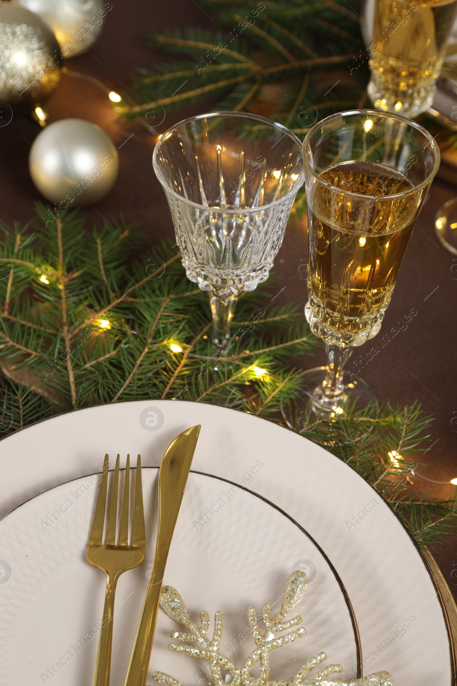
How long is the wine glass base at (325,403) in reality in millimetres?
Approximately 57 mm.
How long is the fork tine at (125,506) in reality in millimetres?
Approximately 41 mm.
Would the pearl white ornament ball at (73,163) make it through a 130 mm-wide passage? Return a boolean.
True
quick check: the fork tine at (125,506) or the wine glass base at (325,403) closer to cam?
I'd say the fork tine.
